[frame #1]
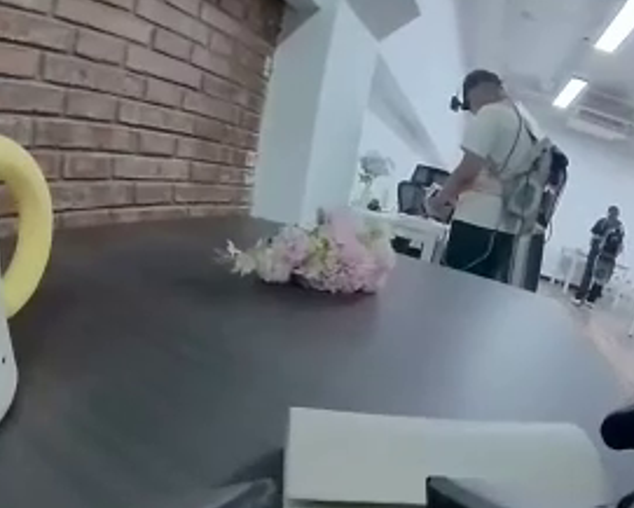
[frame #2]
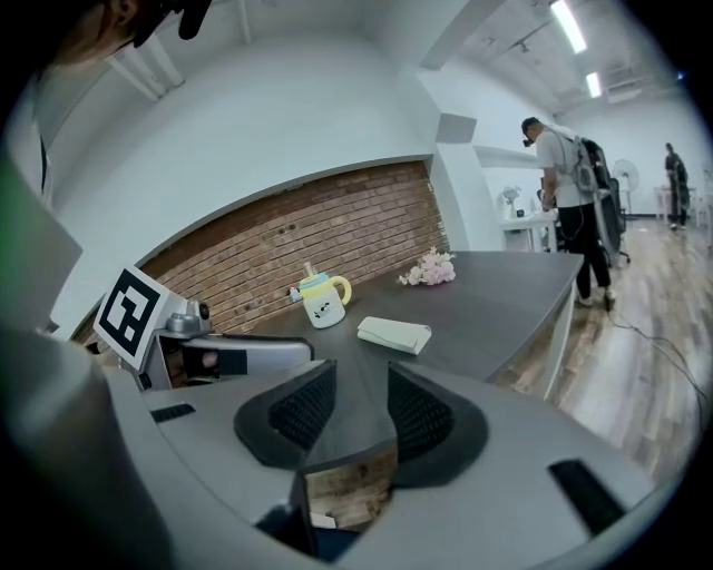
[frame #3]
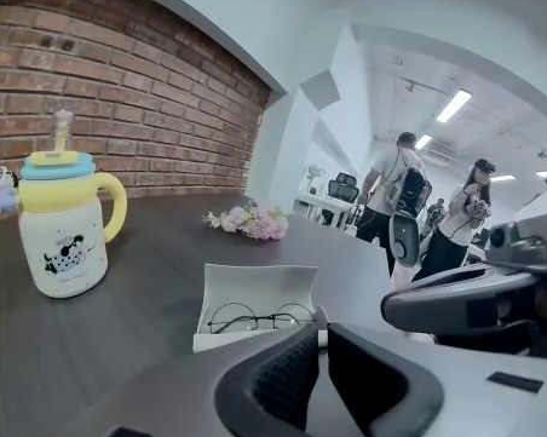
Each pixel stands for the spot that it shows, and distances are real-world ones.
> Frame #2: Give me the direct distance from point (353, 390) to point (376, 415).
Roughly 66 mm in a straight line.
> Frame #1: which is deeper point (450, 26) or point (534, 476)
Point (450, 26) sits farther back.
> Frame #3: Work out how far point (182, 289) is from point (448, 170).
Straight line: 5786 mm.
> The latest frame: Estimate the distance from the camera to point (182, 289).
Its depth is about 247 mm.
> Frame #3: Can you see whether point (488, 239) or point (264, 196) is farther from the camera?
Farther: point (488, 239)
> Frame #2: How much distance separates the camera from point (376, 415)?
Looks like 191 mm.
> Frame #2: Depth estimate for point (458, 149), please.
Point (458, 149) sits about 921 mm away.
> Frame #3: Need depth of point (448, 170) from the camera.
It's about 3389 mm away.
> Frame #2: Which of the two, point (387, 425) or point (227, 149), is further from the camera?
Point (227, 149) lies farther out.
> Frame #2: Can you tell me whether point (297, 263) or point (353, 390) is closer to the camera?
Point (353, 390) is nearer.
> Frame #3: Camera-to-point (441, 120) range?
The camera is 2310 mm from point (441, 120).
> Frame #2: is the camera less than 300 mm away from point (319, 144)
no
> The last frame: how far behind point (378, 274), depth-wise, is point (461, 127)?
1964 mm farther.
